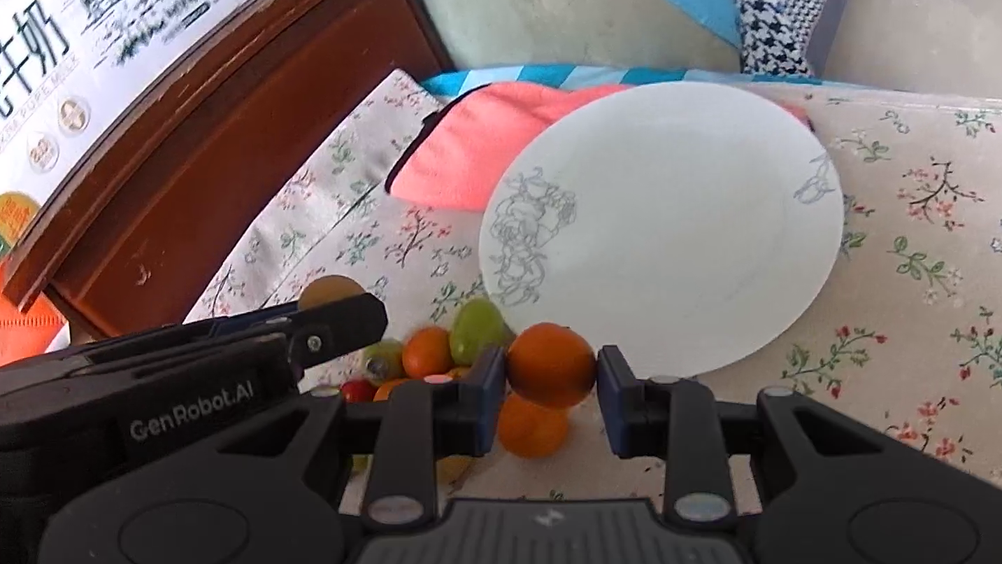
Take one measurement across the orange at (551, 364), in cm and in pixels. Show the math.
True size ≈ 2.2 cm
Edges: (533, 401), (570, 329)
Size in pixels = sqrt((570 - 533)^2 + (401 - 329)^2) = 81 px
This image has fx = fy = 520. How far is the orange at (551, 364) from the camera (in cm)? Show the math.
Distance from the camera = focal length * true size / size in pixels = 520 * 2.2 / 81 = 14.1 cm
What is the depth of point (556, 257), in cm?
29.4
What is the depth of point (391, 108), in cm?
47.3
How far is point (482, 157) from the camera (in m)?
0.361
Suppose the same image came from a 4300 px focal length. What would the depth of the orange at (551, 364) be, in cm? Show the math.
Distance from the camera = focal length * true size / size in pixels = 4300 * 2.2 / 81 = 116.8 cm
